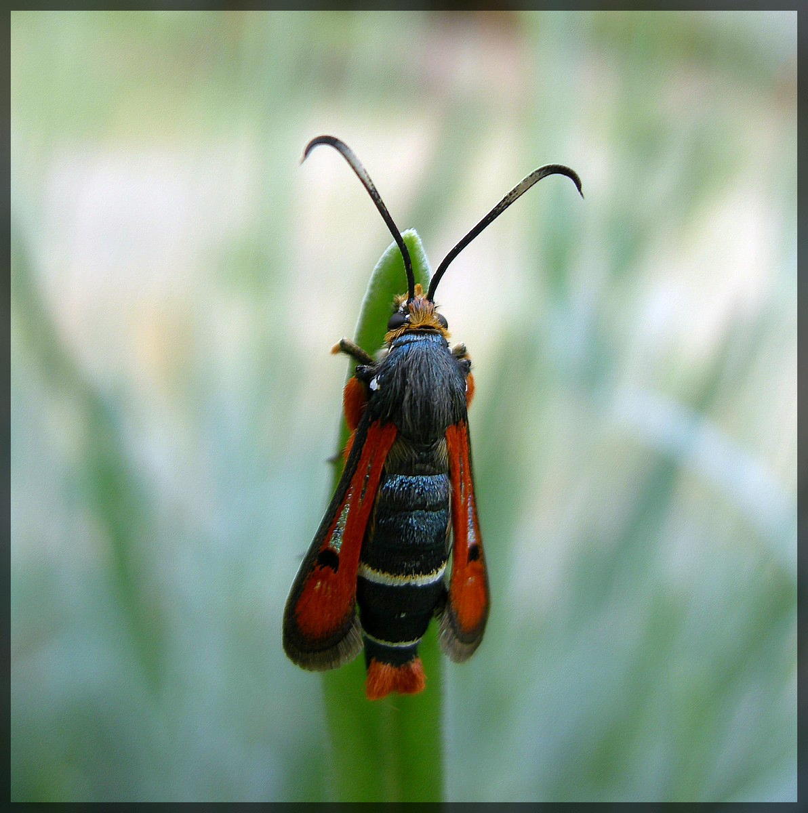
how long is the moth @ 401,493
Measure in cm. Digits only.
1.9

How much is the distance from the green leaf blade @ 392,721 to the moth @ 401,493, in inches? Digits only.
0.3

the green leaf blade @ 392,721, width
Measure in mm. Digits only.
4

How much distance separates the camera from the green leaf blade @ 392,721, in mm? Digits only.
30

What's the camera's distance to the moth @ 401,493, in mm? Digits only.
34

